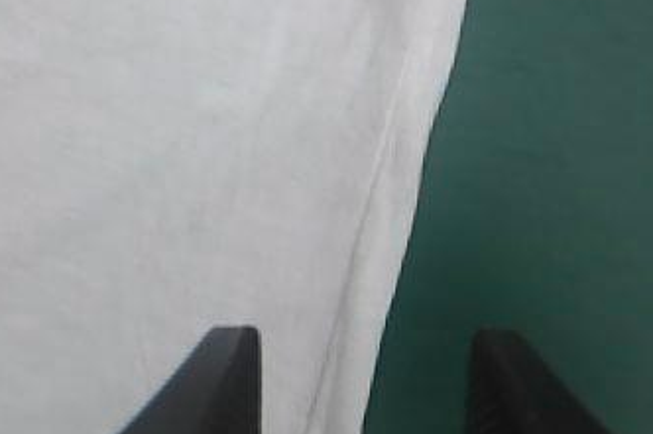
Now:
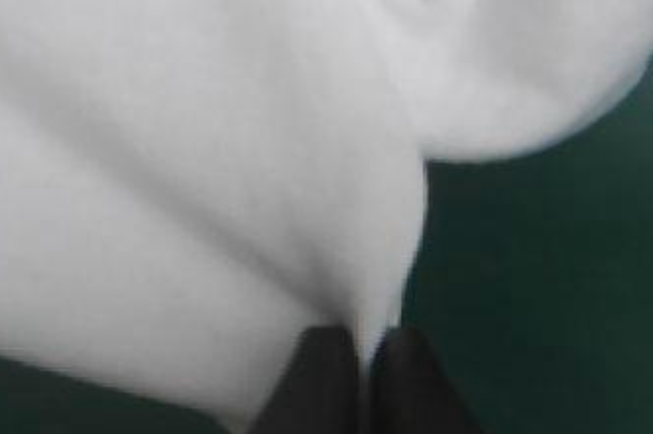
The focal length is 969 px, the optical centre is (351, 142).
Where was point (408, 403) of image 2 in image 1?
on the gripper
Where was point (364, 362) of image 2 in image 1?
on the gripper
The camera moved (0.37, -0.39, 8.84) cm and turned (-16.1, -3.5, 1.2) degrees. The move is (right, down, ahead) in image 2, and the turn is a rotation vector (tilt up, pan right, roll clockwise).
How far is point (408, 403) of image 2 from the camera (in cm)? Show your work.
In image 1: it moves with the camera, so can't triangulate
Depth ≈ 9.7 cm
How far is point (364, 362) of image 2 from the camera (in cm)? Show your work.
In image 1: it moves with the camera, so can't triangulate
Depth ≈ 10.8 cm
